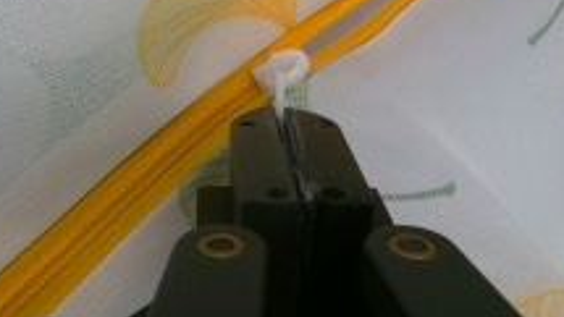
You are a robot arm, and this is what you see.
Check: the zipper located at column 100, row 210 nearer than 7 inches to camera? yes
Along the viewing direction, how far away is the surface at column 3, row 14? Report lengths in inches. 4.3 inches, roughly.
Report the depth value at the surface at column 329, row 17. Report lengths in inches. Maybe 5.9 inches.
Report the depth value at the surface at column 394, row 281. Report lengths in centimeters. The depth is 6.7 centimeters.
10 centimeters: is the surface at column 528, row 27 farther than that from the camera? yes
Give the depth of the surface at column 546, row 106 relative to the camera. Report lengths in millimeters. It's roughly 184 millimeters from the lens.
